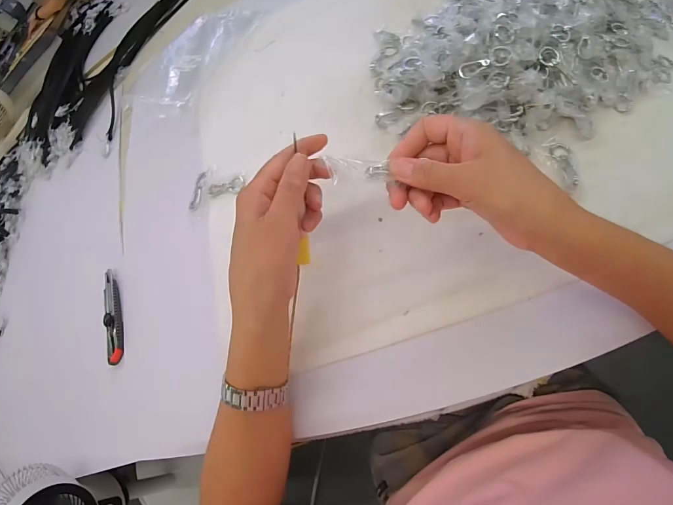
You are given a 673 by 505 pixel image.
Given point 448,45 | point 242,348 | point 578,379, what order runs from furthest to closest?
point 578,379 > point 448,45 > point 242,348

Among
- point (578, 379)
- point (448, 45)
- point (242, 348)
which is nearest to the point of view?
point (242, 348)

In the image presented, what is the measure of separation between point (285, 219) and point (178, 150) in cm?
36.8

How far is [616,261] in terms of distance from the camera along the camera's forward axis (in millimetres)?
242

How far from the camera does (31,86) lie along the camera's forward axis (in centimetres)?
107.2

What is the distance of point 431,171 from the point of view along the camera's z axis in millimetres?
295

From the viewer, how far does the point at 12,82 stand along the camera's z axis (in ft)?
3.545

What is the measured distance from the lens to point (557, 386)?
44.8cm

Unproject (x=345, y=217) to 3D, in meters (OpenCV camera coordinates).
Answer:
(0.010, -0.037, 0.430)

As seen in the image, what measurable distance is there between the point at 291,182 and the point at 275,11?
1.476 ft

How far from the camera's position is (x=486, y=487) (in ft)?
0.938

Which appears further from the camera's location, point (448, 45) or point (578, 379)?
point (578, 379)

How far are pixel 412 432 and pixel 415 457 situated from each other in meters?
0.038

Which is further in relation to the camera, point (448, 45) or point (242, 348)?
point (448, 45)

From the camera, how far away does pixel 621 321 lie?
0.300 m

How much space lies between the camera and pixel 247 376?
332 mm

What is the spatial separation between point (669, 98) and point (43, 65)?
1.654 m

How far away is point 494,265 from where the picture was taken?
35.4 cm

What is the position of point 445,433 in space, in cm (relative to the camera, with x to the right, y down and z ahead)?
(13.6, 22.7, 45.6)

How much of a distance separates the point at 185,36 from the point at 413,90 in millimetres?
515

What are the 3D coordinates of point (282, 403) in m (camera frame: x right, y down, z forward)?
(-0.051, 0.137, 0.348)

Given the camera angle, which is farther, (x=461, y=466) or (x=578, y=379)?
(x=578, y=379)

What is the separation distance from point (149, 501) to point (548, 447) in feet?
3.038
